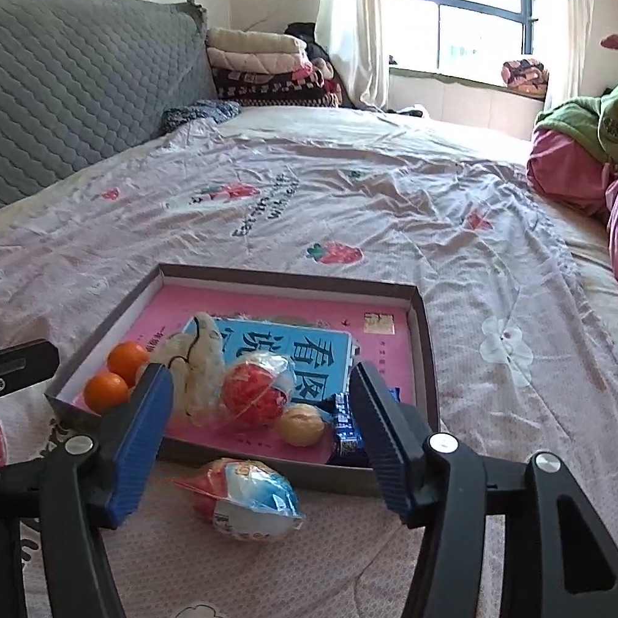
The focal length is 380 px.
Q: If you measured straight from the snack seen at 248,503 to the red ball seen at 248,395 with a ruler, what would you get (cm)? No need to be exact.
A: Just about 8 cm.
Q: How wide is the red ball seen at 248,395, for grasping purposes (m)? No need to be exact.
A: Close to 0.04 m.
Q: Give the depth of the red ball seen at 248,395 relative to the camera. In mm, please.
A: Around 247 mm.
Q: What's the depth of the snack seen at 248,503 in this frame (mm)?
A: Close to 173 mm.
